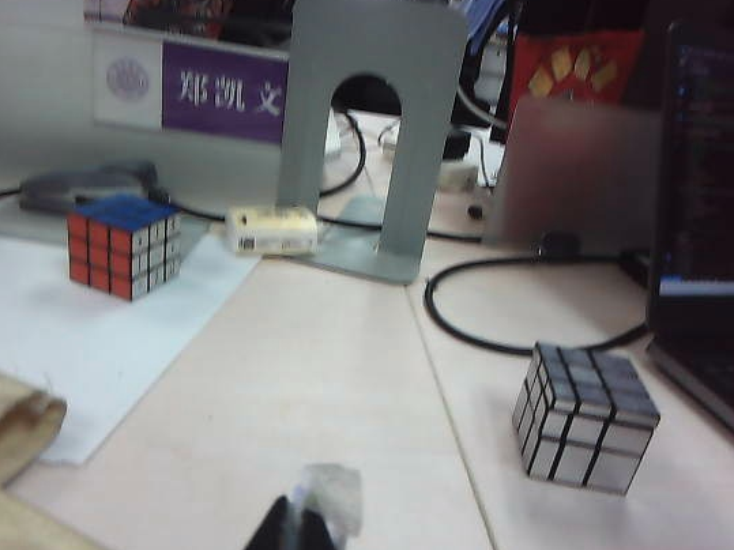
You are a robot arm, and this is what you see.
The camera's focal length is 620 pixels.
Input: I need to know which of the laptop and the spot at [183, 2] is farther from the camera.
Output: The spot at [183, 2].
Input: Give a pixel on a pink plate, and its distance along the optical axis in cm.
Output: Not in frame.
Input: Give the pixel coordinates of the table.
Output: [319, 387]
